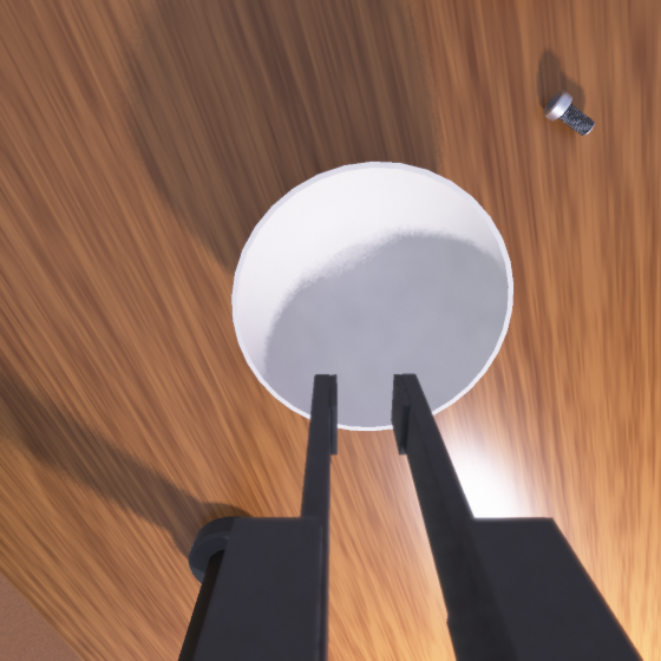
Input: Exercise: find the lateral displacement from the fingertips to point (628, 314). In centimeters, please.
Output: Right: 22.4 cm
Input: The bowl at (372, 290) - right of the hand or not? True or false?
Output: True
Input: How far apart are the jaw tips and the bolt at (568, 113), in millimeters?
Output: About 236 mm
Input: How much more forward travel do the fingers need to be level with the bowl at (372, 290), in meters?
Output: About 0.162 m
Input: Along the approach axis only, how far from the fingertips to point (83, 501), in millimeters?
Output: About 157 mm
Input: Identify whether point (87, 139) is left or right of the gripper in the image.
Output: Left
